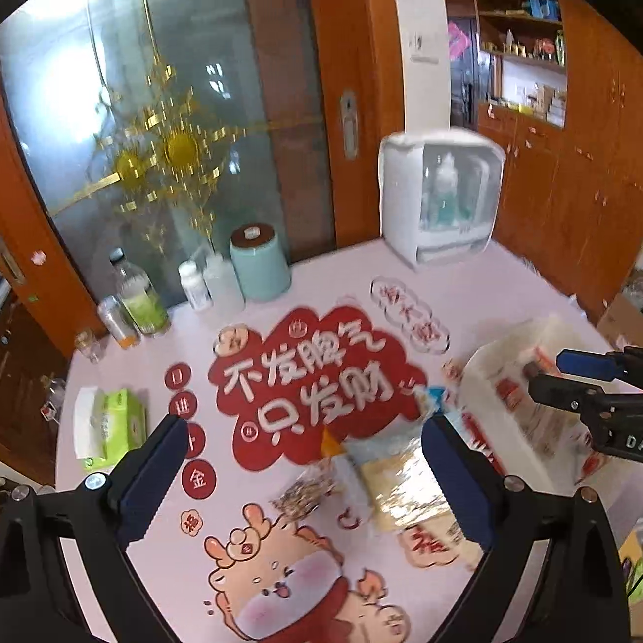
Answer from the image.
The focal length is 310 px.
With the gripper fingers opening to 57 mm, is the mint round canister too wide to fit between them?
Answer:
Yes
Moving the mint round canister horizontally to reach the green tissue box located at column 123, row 425: right or left?
Answer:
Left
If someone slid the mint round canister over to the green tissue box located at column 123, row 425, would it travel up or down in the frame?
Answer:
Down
